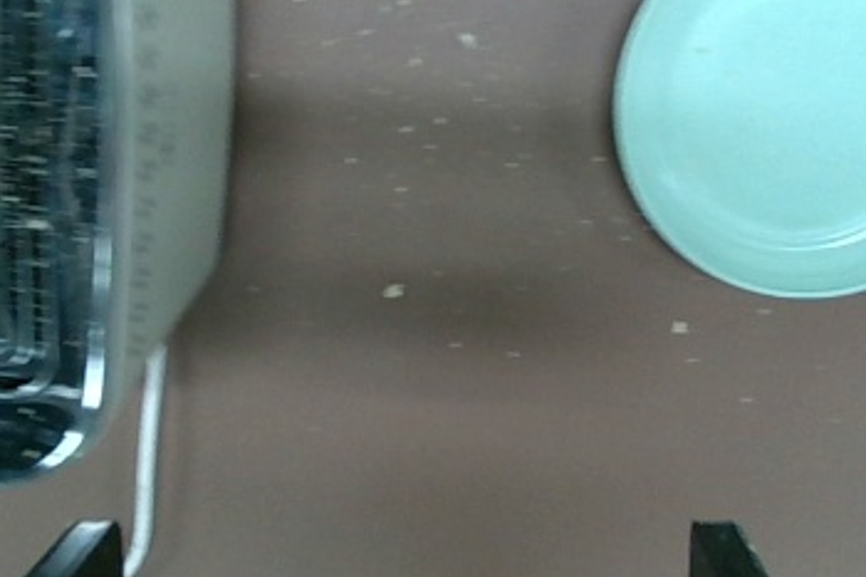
Suppose the photo fades out column by column, beginning on the right. Is the pale green plate at (827,70) gone before the middle of the picture? Answer in JSON.
Answer:
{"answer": "yes"}
With 12 o'clock as straight ahead, which is closer to the direction of the pale green plate at (827,70) for a viewer at the camera looking where it looks: 3 o'clock or 9 o'clock? Answer in JSON.
Answer:
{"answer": "3 o'clock"}
